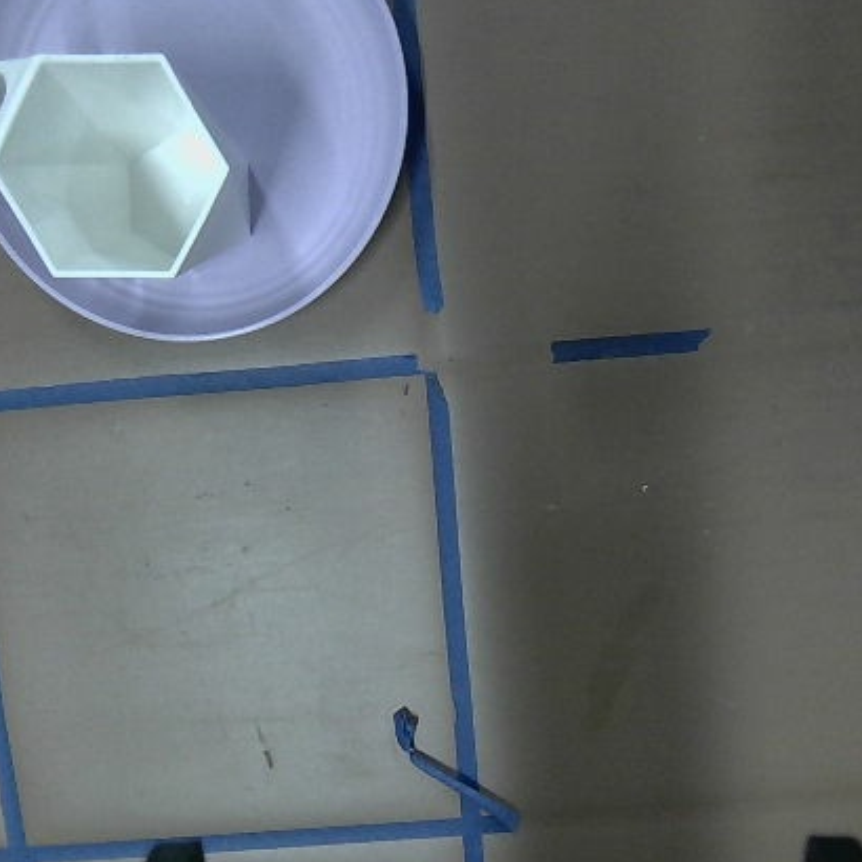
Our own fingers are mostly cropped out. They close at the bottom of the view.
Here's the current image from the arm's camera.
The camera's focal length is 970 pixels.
Should the hand be moved left or right to match up with the pale lavender plate near column 295, row 70?
A) right
B) left
=> B
The pale lavender plate near column 295, row 70: how far above or below the gripper axis, as the wrist camera sees it?
A) up 8.6 inches
B) down 8.6 inches
=> A
Robot self-check: advance 20 inches in gripper direction; still short of the pale lavender plate near column 295, row 70?
A) Yes
B) No
=> B
